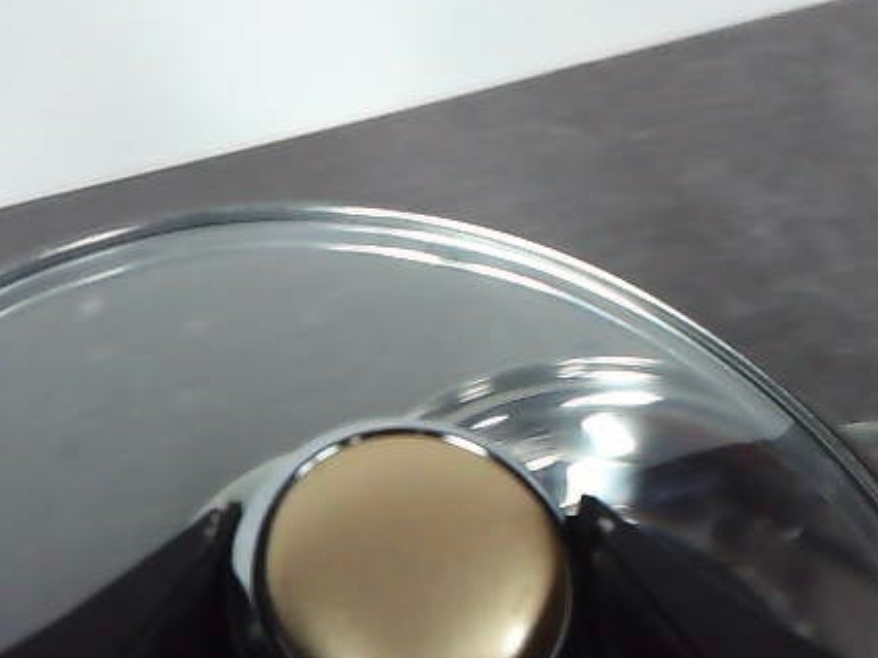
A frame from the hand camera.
* **the lid at pixel column 27, row 399 lateral offset from jaws:** Left: 9.5 centimetres.
* **estimated depth of the lid at pixel column 27, row 399:** 23.4 centimetres.
